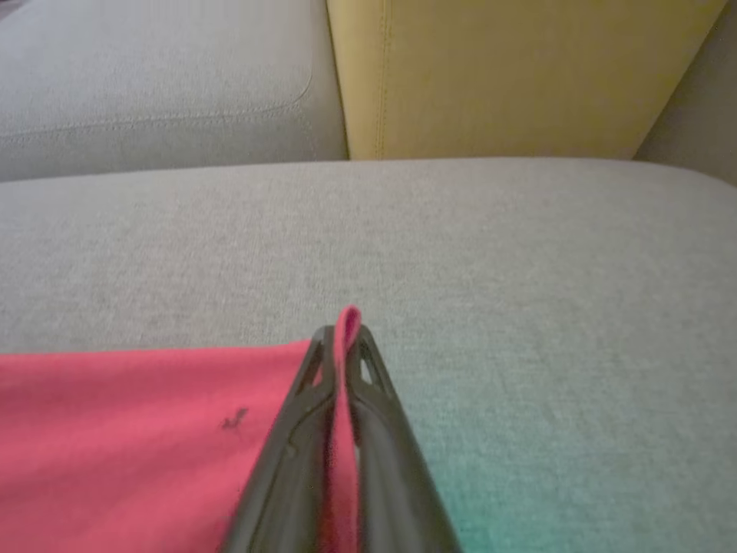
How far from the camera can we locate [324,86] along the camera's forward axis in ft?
1.493

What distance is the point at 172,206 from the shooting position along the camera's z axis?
0.221m

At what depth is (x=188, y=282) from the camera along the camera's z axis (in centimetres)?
17.3

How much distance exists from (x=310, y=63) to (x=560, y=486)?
19.39 inches

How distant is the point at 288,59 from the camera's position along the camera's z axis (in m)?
0.455

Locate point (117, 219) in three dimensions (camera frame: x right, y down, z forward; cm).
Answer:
(-14.5, -3.3, 21.0)

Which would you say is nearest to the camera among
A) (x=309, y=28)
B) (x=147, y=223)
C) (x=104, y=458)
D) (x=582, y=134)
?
(x=104, y=458)

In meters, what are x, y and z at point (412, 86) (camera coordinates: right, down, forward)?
(0.037, -0.163, 0.343)

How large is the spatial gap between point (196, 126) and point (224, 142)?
0.030 metres

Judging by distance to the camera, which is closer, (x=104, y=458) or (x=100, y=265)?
(x=104, y=458)

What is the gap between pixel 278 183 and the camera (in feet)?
0.808

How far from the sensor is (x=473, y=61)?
0.327 metres

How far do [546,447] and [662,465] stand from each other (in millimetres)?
40

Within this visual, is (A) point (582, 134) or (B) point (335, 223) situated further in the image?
(A) point (582, 134)

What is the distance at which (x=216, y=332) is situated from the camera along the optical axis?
153 millimetres

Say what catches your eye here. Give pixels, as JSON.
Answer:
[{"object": "red hem", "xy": [77, 430]}]

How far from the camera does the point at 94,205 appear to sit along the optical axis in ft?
0.724

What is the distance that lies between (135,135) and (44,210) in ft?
0.640
